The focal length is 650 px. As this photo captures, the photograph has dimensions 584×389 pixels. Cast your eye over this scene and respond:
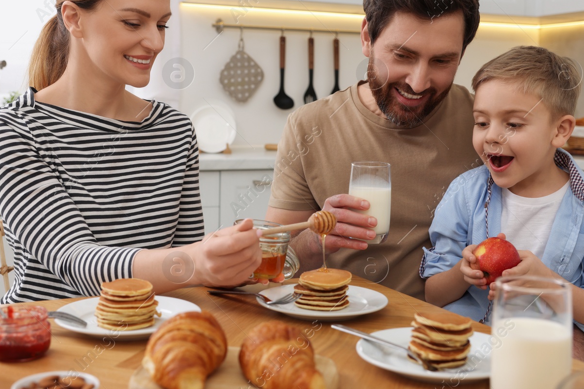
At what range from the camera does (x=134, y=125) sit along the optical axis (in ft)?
5.41

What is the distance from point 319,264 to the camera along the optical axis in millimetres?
1826

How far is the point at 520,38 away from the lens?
4.47 metres

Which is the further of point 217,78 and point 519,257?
point 217,78

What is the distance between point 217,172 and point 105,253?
1.89 metres

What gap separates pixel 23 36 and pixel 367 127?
2.23 meters

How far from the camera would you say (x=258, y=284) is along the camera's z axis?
1.34 metres

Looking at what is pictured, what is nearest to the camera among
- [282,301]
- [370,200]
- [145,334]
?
[145,334]

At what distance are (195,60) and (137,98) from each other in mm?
1944

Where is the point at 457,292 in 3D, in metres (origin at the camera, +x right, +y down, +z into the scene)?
(0.38, 0.23, 1.54)

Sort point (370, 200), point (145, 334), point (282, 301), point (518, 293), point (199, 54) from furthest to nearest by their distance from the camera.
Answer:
1. point (199, 54)
2. point (370, 200)
3. point (282, 301)
4. point (145, 334)
5. point (518, 293)

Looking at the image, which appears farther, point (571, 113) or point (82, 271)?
point (571, 113)

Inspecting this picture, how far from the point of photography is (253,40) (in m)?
3.77

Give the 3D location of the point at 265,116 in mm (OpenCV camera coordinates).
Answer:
(-160, -466, 3854)

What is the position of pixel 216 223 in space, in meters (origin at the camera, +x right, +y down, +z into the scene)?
(-0.37, 0.14, 3.14)

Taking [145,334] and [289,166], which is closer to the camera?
[145,334]

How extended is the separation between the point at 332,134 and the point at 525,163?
0.56 metres

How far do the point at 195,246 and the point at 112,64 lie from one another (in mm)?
613

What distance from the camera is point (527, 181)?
1624 millimetres

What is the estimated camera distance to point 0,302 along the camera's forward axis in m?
1.66

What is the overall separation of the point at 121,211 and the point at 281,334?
834 millimetres

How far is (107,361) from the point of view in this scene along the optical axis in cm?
94

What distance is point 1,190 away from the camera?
1.34m
